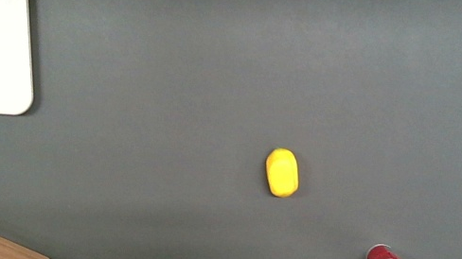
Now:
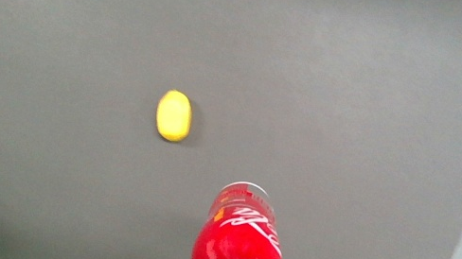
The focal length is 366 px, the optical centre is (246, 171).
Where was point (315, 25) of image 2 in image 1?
[406, 46]
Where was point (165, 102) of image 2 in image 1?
[274, 164]
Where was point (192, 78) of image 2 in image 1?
[290, 130]
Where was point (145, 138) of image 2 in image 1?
[255, 198]
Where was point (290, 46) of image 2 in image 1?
[384, 74]
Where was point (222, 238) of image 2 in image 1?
moved
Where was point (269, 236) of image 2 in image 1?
moved
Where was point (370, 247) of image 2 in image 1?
out of view
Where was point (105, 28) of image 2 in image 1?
[191, 100]
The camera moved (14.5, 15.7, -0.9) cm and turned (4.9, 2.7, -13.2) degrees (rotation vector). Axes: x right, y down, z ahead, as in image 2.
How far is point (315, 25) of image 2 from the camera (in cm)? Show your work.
Match in image 1: (406, 46)
Lens distortion: small
Corrected for the turn = (406, 46) rotated by (-4.9, -2.7, 13.2) degrees = (403, 118)
Parallax in y = 118 - 25 = 93 px
Pixels from centre = 118 - 171 = -53 px
Depth = (focal length * move down - pixels from centre * move ahead) / parallax = (366 * 15.7 - (-53) * (-0.9)) / 93 = (5746.2 - 47.7) / 93 = 5698.5 / 93 = 61.3 cm
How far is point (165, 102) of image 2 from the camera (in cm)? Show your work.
Match in image 1: (274, 164)
Lens distortion: small
Corrected for the turn = (274, 164) rotated by (-4.9, -2.7, 13.2) degrees = (254, 200)
Parallax in y = 200 - 102 = 98 px
Pixels from centre = 200 - 171 = 29 px
Depth = (focal length * move down - pixels from centre * move ahead) / parallax = (366 * 15.7 - 29 * (-0.9)) / 98 = (5746.2 - (-26.1)) / 98 = 5772.3 / 98 = 58.9 cm
